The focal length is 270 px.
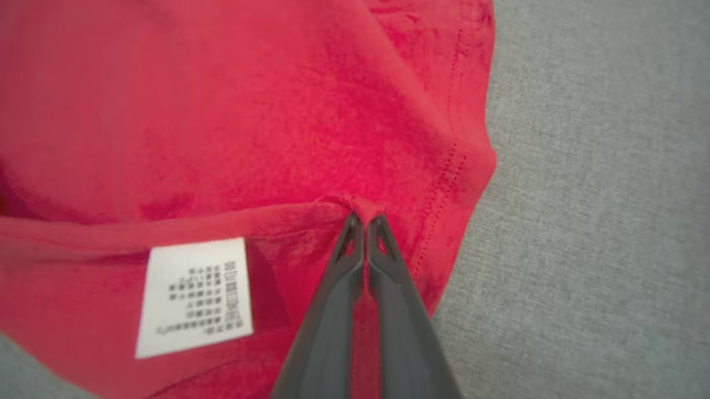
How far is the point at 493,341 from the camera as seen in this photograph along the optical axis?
0.341 ft

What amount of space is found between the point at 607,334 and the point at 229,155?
17.2 centimetres

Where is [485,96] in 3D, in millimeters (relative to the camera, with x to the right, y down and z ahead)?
(62, -49, 129)

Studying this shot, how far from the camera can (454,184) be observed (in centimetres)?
11.3

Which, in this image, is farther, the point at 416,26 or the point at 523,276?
the point at 416,26

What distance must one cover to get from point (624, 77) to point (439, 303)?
15.2cm

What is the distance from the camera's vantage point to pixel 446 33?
13.5 centimetres

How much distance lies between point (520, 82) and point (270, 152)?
0.13m

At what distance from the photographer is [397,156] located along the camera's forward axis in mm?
118

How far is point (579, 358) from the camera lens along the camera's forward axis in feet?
0.33

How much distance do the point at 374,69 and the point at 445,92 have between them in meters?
0.04

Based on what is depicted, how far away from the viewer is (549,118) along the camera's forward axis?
0.13m

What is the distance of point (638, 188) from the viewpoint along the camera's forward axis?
0.384ft

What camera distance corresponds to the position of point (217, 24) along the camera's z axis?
137 millimetres

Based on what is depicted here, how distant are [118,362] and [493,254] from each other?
0.16 metres

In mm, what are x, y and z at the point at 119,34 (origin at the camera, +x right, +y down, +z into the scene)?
(-126, -88, 140)

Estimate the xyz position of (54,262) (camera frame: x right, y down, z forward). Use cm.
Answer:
(-13.0, 2.8, 11.2)

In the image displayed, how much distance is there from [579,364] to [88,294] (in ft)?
0.66

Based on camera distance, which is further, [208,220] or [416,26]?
[416,26]

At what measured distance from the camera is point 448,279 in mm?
110
